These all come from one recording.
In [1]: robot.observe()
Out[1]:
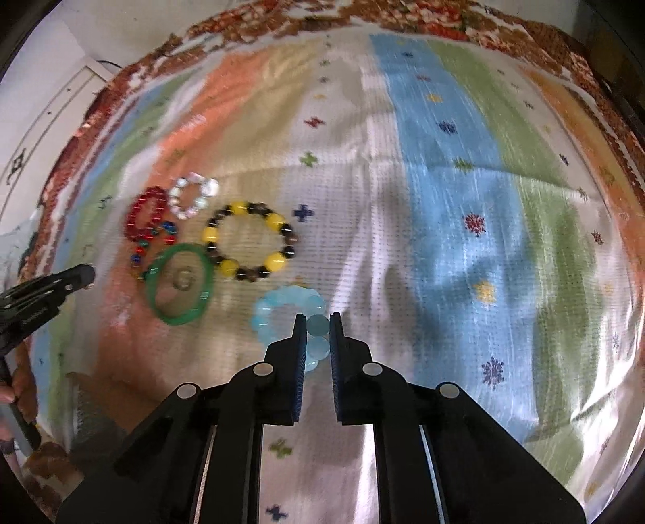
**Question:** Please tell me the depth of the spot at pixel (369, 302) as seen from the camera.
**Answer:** I'd estimate 16.4 centimeters.

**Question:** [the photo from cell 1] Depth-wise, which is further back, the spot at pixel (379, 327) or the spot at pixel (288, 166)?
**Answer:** Probably the spot at pixel (288, 166).

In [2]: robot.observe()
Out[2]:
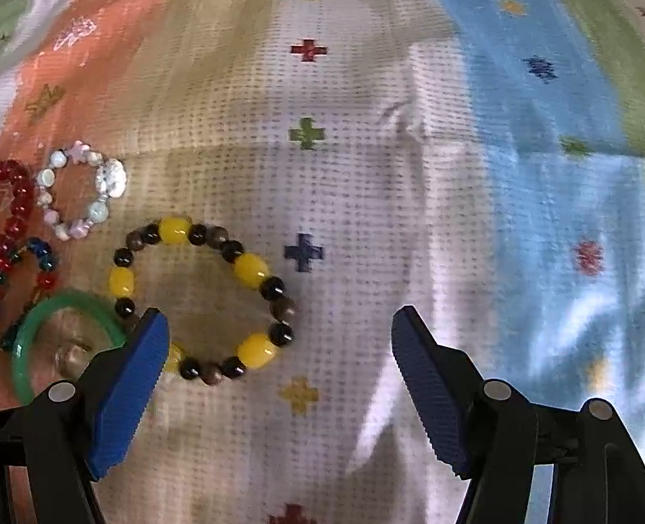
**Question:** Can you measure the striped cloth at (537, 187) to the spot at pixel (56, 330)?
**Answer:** Close to 24.8 centimeters.

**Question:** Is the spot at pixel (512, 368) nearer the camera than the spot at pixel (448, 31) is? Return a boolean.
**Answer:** true

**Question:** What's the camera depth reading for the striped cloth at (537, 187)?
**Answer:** It's roughly 16.5 centimeters from the lens.

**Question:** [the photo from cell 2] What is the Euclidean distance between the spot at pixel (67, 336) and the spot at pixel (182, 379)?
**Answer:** Looks like 6.6 centimeters.

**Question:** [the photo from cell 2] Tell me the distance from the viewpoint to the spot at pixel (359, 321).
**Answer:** Close to 15.3 centimeters.

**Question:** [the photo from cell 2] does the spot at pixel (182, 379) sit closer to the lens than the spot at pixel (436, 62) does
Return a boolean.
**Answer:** true

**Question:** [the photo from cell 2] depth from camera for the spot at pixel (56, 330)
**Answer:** The depth is 15.7 centimeters.

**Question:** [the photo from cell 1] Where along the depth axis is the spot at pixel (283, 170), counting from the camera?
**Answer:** It's roughly 21.4 centimeters from the lens.

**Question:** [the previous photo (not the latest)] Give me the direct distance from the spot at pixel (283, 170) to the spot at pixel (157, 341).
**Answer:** ~19.3 centimeters

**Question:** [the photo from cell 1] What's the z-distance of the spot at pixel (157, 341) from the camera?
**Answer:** I'd say 17.7 centimeters.

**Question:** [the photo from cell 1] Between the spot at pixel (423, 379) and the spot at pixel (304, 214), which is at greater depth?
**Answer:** The spot at pixel (304, 214) lies farther out.

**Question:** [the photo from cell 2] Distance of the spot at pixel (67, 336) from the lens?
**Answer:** Roughly 15.6 centimeters.

